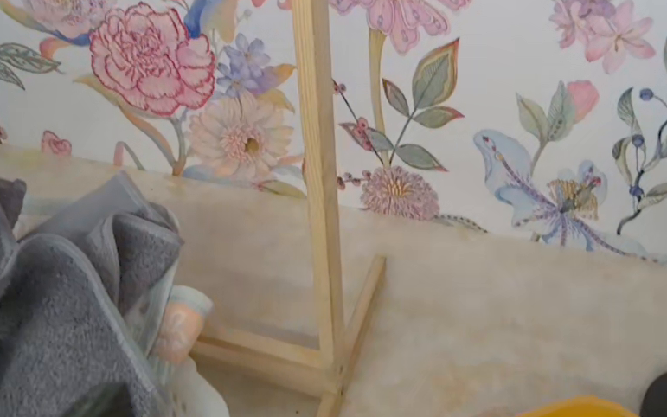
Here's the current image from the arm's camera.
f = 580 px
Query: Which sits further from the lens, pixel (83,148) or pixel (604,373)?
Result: pixel (83,148)
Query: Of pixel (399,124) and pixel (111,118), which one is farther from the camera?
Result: pixel (111,118)
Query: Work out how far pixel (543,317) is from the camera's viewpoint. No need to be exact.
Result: 0.57 meters
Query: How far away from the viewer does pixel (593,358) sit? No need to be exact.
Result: 0.54 meters
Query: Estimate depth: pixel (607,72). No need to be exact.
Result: 0.50 meters
